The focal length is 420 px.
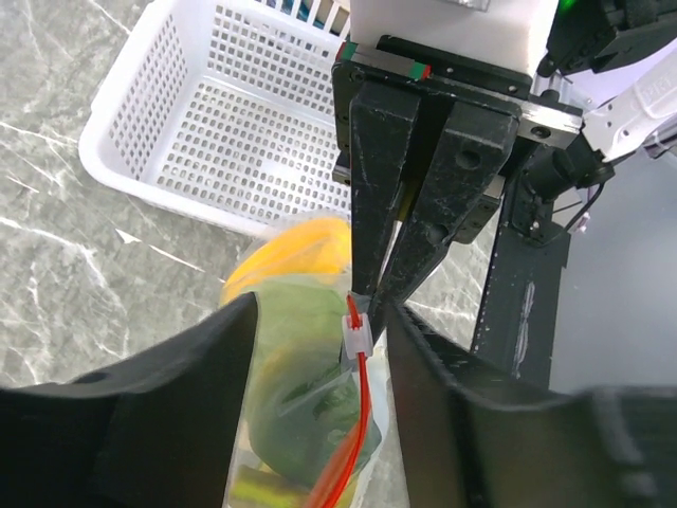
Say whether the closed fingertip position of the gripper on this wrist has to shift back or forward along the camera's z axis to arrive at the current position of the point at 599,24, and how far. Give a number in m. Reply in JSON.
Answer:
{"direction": "forward", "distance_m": 0.040}

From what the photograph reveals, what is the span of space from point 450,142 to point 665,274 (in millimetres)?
786

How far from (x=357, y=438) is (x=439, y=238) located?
8.6 centimetres

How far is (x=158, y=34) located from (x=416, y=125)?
0.38 meters

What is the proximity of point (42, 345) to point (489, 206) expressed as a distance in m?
0.40

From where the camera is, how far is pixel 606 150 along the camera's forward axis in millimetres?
501

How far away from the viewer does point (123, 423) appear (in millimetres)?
60

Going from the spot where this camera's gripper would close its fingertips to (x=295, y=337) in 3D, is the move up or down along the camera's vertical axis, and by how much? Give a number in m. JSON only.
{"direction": "down", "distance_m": 0.024}

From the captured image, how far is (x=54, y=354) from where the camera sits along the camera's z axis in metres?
0.37

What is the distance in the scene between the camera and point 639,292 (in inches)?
26.09

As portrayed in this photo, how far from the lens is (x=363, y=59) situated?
128mm

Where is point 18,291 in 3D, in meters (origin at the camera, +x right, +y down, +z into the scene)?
(-0.295, 0.032, 0.379)

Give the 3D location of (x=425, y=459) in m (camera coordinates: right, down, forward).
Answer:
(0.018, 0.042, 0.085)

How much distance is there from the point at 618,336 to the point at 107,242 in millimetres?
697

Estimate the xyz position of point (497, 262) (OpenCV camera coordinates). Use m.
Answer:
(0.226, 0.009, 0.582)

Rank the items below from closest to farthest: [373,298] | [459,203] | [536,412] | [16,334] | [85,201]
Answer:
[536,412] → [459,203] → [373,298] → [16,334] → [85,201]

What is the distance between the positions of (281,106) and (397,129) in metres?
0.45

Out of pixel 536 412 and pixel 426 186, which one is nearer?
pixel 536 412

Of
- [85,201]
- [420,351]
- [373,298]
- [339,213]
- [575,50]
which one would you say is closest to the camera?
[420,351]

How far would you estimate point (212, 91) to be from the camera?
513 millimetres

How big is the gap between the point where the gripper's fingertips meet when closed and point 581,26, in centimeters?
18.3

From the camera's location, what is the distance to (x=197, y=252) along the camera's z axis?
44.7 centimetres

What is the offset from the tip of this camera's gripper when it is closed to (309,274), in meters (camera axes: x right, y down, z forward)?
(-0.013, -0.005, 0.139)

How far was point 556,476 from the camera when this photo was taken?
4.1 cm

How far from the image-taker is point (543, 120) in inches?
5.04

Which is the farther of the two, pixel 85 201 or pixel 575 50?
pixel 85 201

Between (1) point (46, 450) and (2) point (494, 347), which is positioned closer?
(1) point (46, 450)
